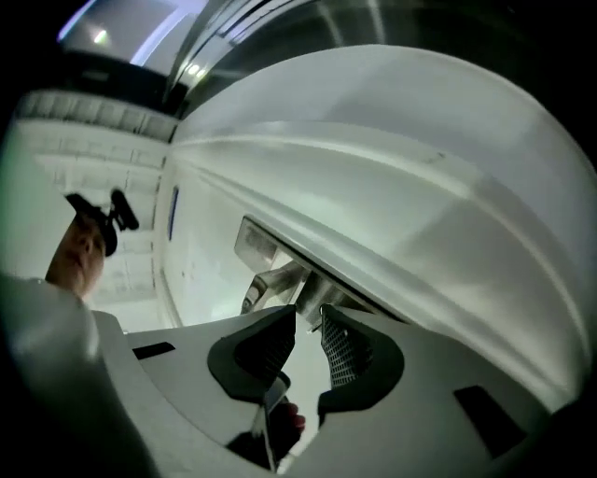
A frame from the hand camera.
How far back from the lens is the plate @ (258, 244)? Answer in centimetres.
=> 20.8 centimetres
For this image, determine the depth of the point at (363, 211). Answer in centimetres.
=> 9.9 centimetres
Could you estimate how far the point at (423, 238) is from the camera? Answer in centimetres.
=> 7.7 centimetres
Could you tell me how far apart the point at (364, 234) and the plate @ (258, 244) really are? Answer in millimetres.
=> 155 millimetres
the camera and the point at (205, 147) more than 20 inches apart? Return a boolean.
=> False
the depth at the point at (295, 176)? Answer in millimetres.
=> 127 millimetres
